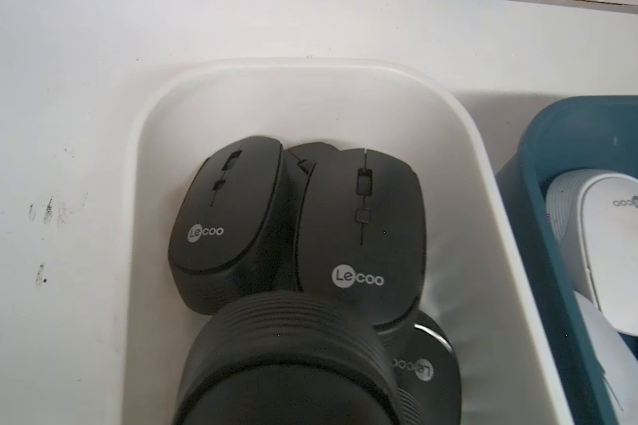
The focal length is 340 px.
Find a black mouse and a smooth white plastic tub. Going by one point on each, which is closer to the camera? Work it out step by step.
Black mouse: pixel (359, 239), depth: about 14.3 cm
Smooth white plastic tub: pixel (346, 103), depth: about 18.7 cm
Depths: 14.3 < 18.7
Closer to the camera: black mouse
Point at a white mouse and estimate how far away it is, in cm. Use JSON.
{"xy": [607, 218], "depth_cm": 19.3}
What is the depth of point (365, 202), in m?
0.15
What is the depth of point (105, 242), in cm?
20.0
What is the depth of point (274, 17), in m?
0.27
